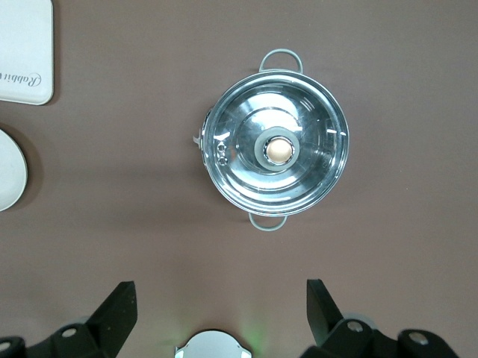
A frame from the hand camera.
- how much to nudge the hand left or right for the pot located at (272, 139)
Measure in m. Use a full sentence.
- The left-right offset of the pot located at (272, 139) with respect to the end effector is 0.061 m to the right.
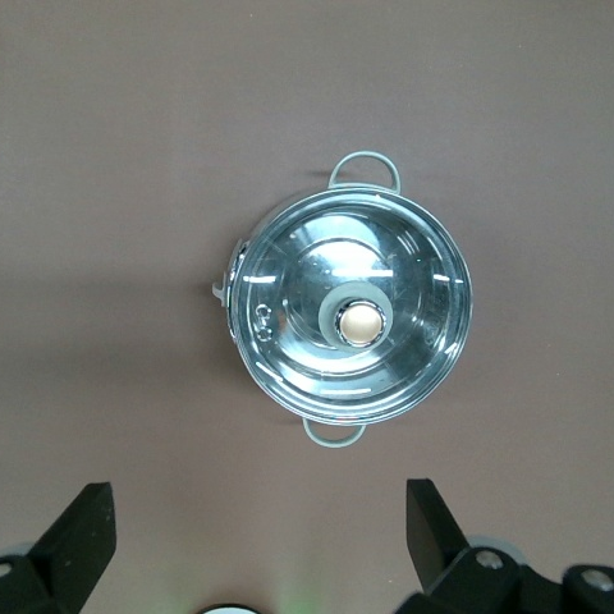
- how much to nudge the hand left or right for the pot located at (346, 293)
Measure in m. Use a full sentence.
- The left-right offset of the pot located at (346, 293) with respect to the end effector is 0.062 m to the right.
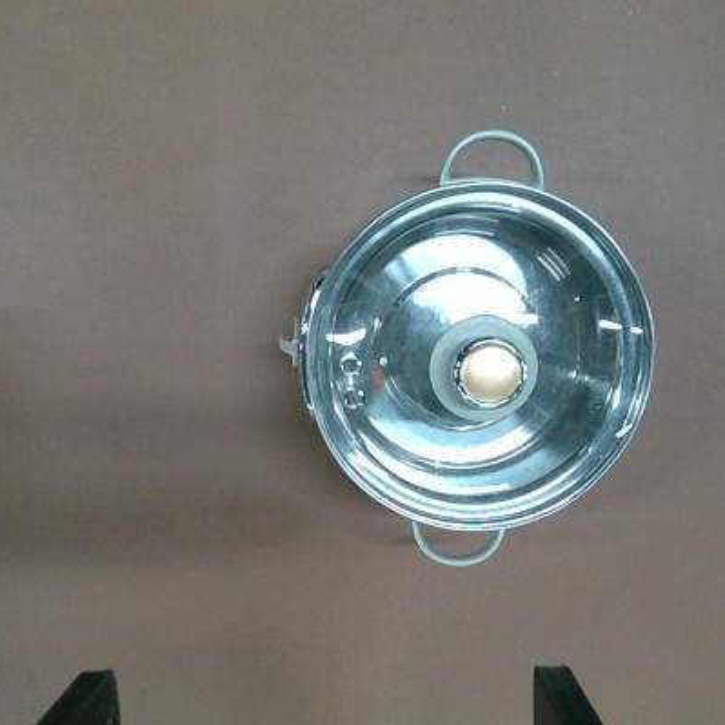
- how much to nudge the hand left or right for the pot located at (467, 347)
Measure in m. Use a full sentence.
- The left-right offset of the pot located at (467, 347) with respect to the end effector is 0.072 m to the right.
